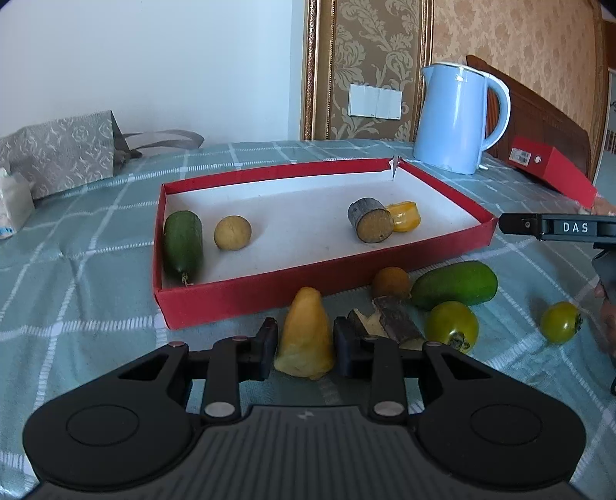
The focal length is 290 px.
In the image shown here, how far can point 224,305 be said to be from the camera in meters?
0.17

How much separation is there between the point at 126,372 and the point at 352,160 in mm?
362

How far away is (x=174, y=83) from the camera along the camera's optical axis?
0.59m

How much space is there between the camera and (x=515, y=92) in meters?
0.83

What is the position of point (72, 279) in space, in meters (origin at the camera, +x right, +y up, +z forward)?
(-0.207, -0.020, 0.195)

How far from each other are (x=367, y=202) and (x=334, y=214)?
0.05 meters

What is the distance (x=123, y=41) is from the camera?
46.5cm

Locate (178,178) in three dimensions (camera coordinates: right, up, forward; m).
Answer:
(-0.192, 0.117, 0.395)

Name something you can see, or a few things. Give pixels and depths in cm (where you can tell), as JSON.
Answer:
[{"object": "red tray", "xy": [269, 284], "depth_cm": 17.2}, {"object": "large green fruit", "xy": [454, 284], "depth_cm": 18.0}, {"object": "round tan fruit", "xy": [232, 232], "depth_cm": 22.7}, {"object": "blue kettle", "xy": [456, 119], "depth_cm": 48.2}, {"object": "grey patterned bag", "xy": [61, 152]}, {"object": "brown round fruit", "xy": [390, 282], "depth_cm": 18.8}]

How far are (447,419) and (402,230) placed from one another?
238mm

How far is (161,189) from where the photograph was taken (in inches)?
10.69

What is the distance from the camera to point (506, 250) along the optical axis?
0.27 m

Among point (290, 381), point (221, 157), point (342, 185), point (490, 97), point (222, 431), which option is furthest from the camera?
point (490, 97)

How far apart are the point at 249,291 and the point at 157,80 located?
70.7 centimetres

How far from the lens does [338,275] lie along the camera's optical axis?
191mm

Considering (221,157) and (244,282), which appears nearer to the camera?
(244,282)

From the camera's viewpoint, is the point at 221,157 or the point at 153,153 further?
the point at 153,153

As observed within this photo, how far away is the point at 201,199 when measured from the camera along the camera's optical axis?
0.31 m
